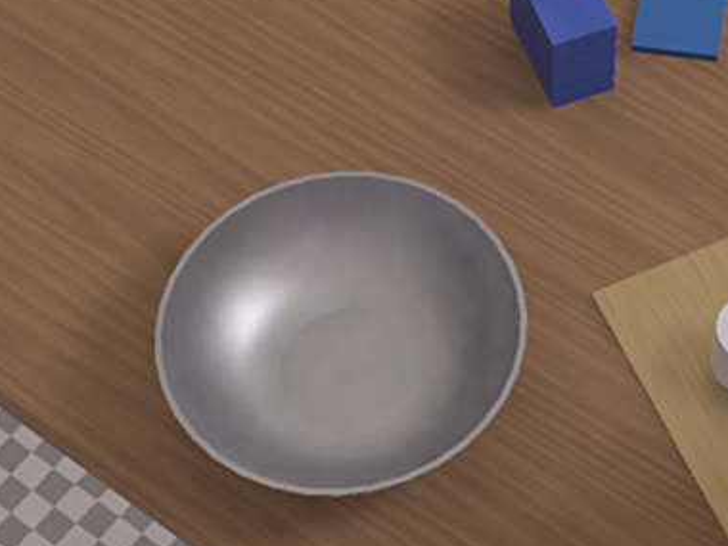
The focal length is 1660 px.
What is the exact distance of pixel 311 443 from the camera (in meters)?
0.821

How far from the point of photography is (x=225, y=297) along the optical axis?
33.43 inches

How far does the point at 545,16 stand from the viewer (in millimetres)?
883

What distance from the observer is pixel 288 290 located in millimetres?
863

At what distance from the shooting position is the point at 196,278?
0.837m
